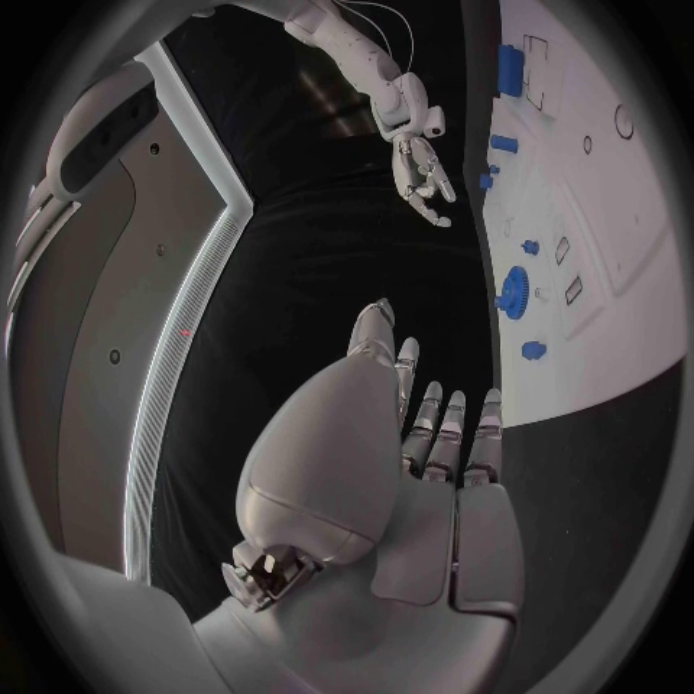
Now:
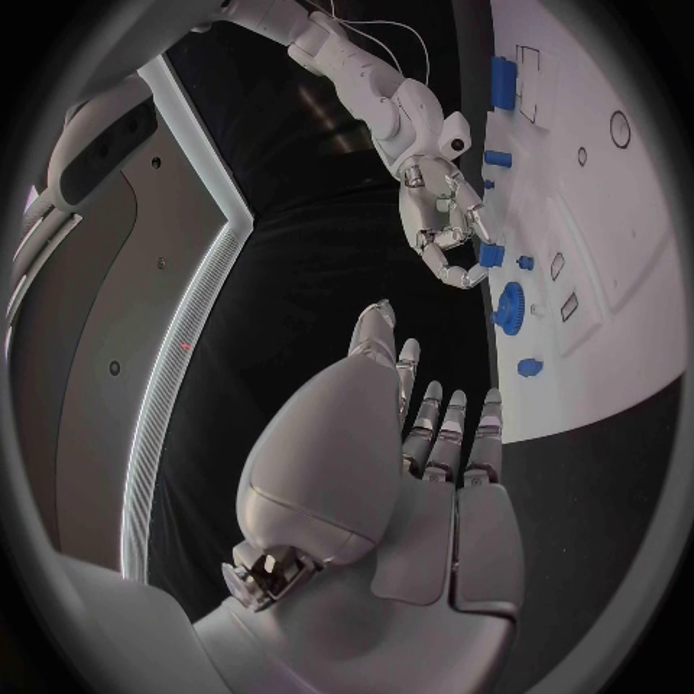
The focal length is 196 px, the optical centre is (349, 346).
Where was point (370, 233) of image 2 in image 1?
[372, 217]
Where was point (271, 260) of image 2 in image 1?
[271, 245]
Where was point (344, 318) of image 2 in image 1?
[346, 302]
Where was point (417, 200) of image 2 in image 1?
moved
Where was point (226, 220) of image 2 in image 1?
[225, 205]
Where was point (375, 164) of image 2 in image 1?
[376, 147]
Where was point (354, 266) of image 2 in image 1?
[356, 250]
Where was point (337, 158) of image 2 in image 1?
[338, 142]
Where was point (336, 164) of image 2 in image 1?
[337, 148]
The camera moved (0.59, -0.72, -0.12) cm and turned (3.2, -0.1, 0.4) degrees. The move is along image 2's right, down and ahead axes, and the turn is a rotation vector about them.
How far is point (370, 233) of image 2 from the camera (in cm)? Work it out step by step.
Same point in image 1: (372, 217)
Lens distortion: too large to triangulate
Estimated depth: about 92.3 cm
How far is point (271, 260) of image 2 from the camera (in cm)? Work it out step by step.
Same point in image 1: (271, 245)
Lens distortion: too large to triangulate
Estimated depth: about 110.9 cm
